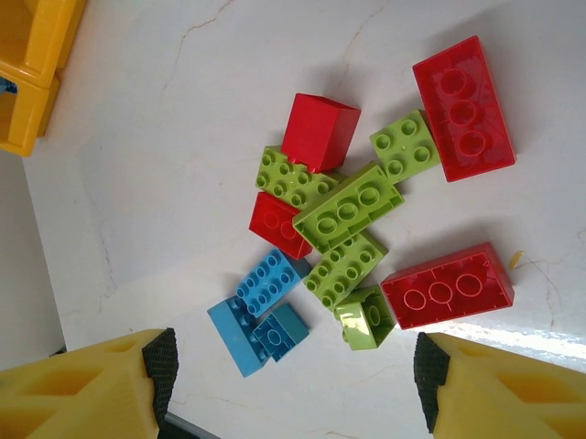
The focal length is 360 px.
**In a camera frame with z pointing forward, is the z-offset from the blue lego at x=277, y=273 to the red lego at x=454, y=81 negative or positive?**
negative

**If the red lego at x=454, y=81 were perfectly sharp in this shot, would any blur on the blue lego at x=277, y=273 come from it being behind the focus or in front of the focus?**
behind the focus

**If this photo were rotated 180 degrees, which would then sit nearer the bottom edge, the blue lego at x=277, y=273 or the red lego at x=454, y=81?**
the red lego

**Suppose another picture is butted against this photo's right edge. Is the red lego at x=454, y=81 nearer that shared border than the opposite edge?**
yes

**Tapping the blue lego at x=277, y=273 on its right side as the camera sees it: will that move the blue lego at x=277, y=273 away from the red lego at x=454, y=81?**
yes

